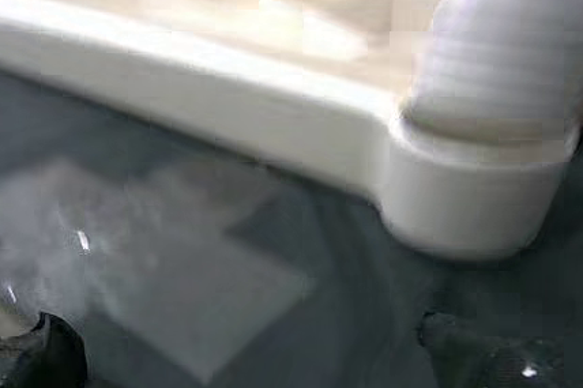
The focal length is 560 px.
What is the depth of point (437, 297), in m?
0.170
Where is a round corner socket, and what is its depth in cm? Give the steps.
Location: (467, 202)
Edge pixels: (382, 184), (553, 197)
Apparent span = sqrt((553 - 382)**2 + (197 - 184)**2) = 171 px
Real span ~ 5.3 cm
Depth = focal length * real span / apparent span = 560 * 5.3 / 171 = 17.4 cm
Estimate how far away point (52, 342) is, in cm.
9.1
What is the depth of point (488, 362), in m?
0.084
